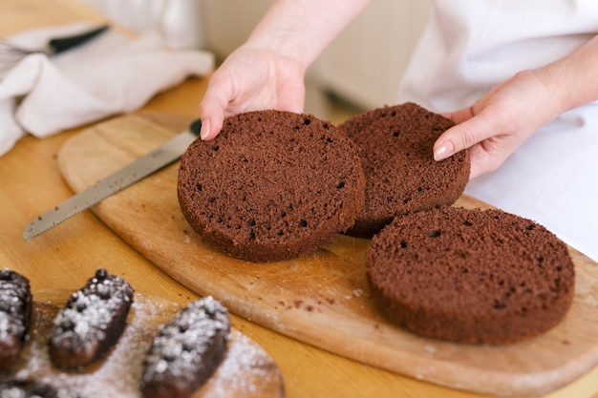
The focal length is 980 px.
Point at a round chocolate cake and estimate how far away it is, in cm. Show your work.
Position in the image: (471, 275)
Opposite edges: (366, 265), (572, 286)
Span in pixels = √((572 − 366)² + (286 − 265)²) = 207 px
True span ≈ 14.8 cm
Distance from the camera = focal length × true span ÷ span in pixels = 980 × 14.8 ÷ 207 = 70.1 cm
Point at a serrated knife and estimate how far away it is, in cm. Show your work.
Position in the image: (115, 182)
Opposite edges: (23, 236), (201, 127)
Span in pixels = √((201 − 23)² + (236 − 127)²) = 209 px
True span ≈ 18.4 cm
Distance from the camera = focal length × true span ÷ span in pixels = 980 × 18.4 ÷ 209 = 86.3 cm
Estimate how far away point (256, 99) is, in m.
0.913
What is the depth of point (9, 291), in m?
0.674
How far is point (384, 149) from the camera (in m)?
0.831
